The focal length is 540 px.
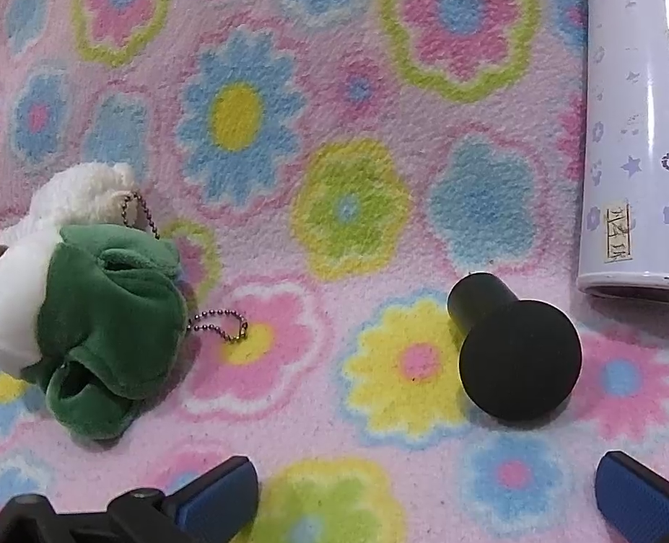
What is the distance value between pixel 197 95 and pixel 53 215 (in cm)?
8.4

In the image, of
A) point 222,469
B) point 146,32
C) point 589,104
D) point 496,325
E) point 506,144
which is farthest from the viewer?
point 146,32

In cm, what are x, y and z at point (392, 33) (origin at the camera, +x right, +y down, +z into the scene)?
(2.1, -10.0, 21.0)

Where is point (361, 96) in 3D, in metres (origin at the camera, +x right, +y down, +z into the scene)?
(0.009, -0.073, 0.218)

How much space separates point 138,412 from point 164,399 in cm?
1.1

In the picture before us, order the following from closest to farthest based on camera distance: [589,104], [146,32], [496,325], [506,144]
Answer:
[496,325], [589,104], [506,144], [146,32]

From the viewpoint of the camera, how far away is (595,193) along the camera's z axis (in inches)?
6.83

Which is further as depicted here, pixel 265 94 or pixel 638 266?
pixel 265 94

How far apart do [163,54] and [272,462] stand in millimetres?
190

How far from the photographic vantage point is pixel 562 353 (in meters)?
0.144

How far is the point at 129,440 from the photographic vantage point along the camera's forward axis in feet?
0.565

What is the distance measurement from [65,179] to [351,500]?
0.176 meters

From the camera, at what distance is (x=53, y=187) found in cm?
21.1

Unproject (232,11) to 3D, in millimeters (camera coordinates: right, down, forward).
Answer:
(-50, -118, 223)

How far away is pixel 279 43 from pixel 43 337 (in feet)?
0.494

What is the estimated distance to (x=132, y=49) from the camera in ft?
0.777

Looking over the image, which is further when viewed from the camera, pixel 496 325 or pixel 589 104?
pixel 589 104

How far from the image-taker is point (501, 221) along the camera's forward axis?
212 millimetres

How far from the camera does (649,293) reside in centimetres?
17.2

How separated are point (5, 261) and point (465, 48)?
0.195 m

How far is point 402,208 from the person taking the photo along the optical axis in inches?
8.65

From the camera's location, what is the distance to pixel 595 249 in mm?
169

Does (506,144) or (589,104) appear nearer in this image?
(589,104)
